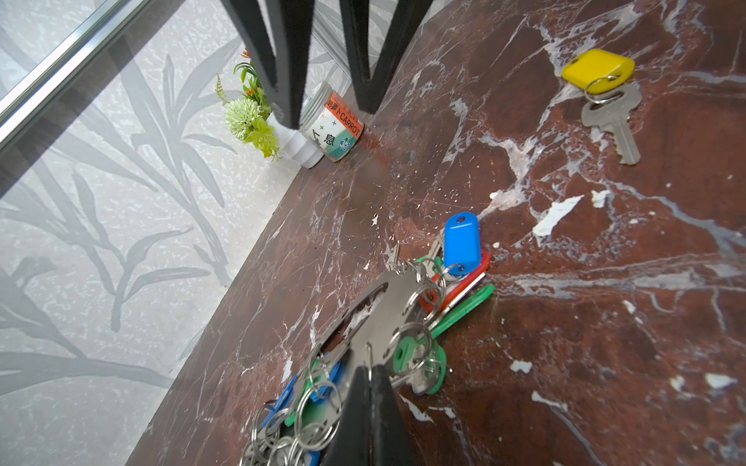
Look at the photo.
The keys near (605, 96) is on the left or the right of the end effector?
=> right
Along the approach axis only, how far from the fingertips to the keys near (605, 96) in centimeters? Number only.
=> 10.5
in the cam frame, jaws up or down toward the keys near (605, 96)
=> up
